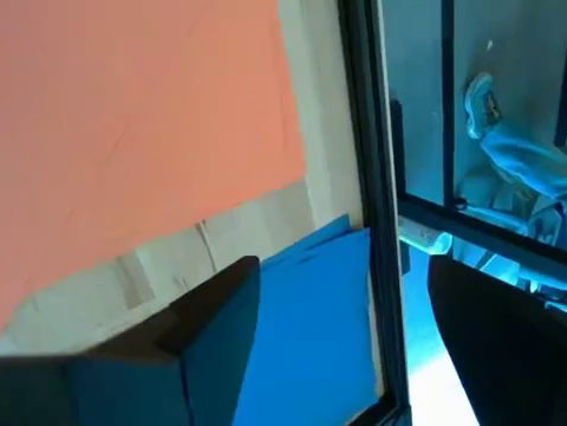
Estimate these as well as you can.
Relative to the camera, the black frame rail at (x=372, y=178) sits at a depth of 12.9 inches.
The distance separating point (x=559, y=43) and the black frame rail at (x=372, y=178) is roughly 81.2 inches.
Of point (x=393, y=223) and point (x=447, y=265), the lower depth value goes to point (x=447, y=265).
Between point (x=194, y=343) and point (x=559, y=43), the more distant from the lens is point (x=559, y=43).
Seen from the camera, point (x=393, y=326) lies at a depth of 16.1 inches.
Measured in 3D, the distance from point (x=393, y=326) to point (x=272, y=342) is 5.9 inches.
